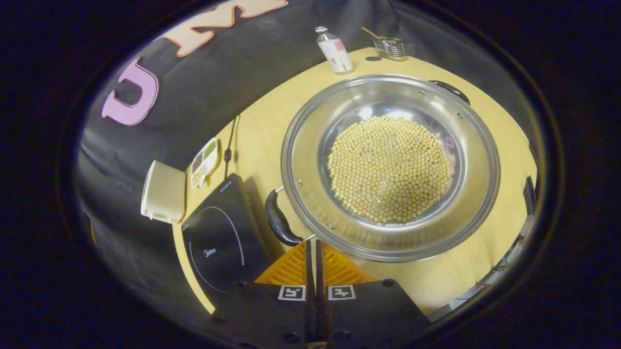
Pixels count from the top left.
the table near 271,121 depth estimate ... 14.2in
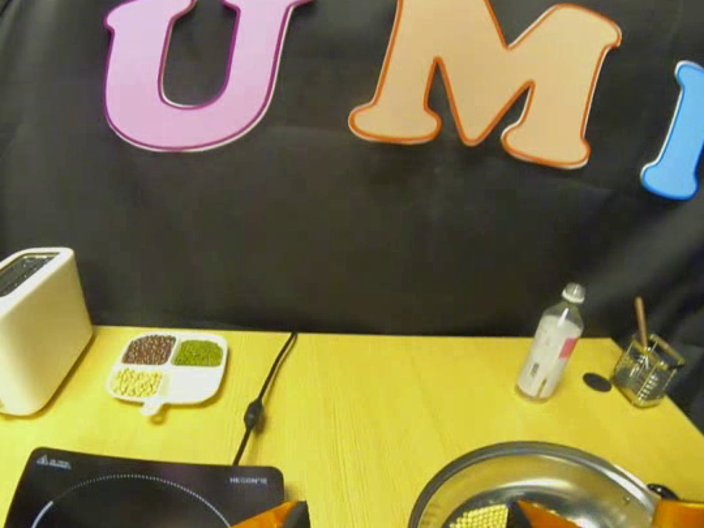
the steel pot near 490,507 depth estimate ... 12.1in
